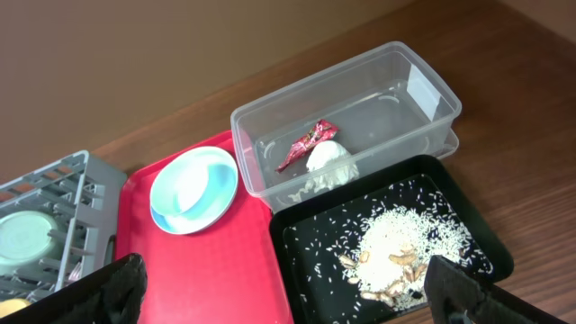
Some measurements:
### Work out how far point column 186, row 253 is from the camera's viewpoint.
Around 0.500 m.

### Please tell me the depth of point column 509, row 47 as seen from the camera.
Estimated at 0.534 m.

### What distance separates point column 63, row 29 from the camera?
0.533 m, roughly.

